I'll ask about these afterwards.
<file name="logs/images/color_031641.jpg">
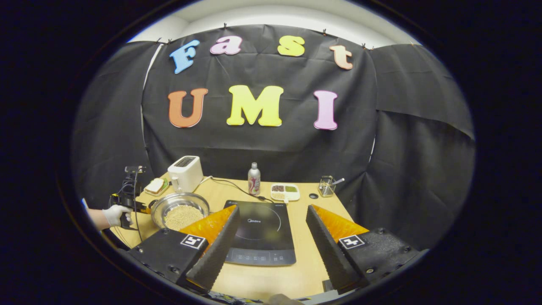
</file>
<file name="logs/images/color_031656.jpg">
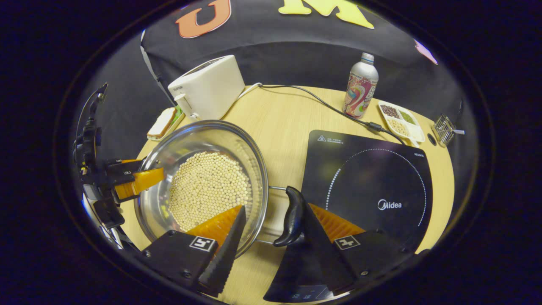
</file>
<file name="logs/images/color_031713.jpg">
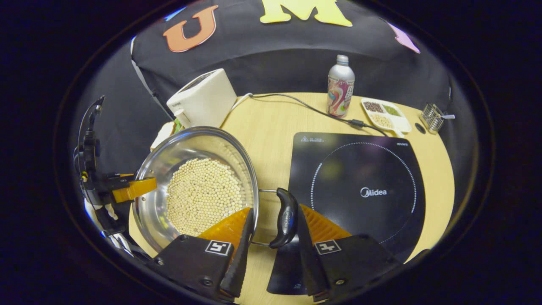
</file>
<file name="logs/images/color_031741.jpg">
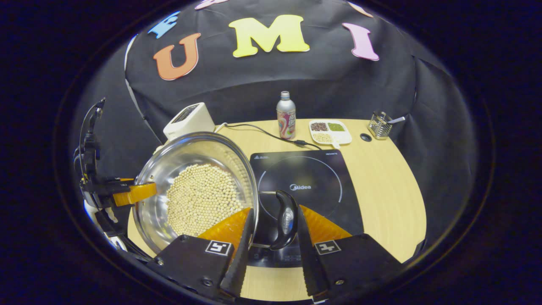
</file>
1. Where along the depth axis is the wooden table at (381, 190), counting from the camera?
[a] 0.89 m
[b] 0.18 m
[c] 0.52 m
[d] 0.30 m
d
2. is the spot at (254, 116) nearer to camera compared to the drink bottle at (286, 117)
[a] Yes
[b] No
b
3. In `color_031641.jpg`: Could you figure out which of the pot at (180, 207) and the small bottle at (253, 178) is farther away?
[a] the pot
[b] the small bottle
b
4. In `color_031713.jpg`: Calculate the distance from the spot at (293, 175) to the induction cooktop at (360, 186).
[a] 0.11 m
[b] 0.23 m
a
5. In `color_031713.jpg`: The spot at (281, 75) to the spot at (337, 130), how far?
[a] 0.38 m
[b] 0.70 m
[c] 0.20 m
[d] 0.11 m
a
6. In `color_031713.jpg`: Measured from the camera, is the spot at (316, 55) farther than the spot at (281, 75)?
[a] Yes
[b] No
b
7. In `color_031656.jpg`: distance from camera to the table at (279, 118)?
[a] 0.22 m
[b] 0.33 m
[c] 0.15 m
b
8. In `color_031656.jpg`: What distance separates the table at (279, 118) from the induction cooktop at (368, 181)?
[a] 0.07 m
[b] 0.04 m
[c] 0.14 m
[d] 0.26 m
d
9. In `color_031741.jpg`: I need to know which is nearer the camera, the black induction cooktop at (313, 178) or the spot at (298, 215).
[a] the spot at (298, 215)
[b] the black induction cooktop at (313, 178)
a
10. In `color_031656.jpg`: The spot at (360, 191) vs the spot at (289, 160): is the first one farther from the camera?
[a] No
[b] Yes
a
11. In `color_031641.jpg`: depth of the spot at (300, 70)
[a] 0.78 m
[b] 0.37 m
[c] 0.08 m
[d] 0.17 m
a
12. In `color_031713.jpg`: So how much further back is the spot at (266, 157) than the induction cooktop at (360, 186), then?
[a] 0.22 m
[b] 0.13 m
b
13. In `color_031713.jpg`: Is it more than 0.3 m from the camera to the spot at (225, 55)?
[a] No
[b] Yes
b
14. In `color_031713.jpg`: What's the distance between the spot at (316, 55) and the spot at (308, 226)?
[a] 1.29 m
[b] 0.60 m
b
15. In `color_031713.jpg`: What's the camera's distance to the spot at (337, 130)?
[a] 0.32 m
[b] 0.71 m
a
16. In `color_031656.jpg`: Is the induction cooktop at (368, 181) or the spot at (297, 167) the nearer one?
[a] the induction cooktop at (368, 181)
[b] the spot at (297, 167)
a
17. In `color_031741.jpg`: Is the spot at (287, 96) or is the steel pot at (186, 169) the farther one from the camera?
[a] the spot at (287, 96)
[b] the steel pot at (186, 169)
a
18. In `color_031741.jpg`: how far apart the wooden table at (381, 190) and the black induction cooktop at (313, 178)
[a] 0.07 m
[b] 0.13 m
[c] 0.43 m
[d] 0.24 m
d
